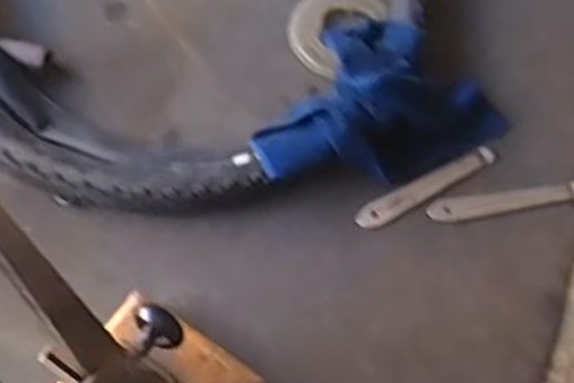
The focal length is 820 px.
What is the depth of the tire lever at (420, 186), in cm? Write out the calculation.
Edges: (357, 224), (496, 154)
True span: about 19.7 cm
Apparent span = sqrt((496 - 357)^2 + (224 - 154)^2) = 156 px
Distance = focal length * true span / apparent span = 820 * 19.7 / 156 = 103.6 cm
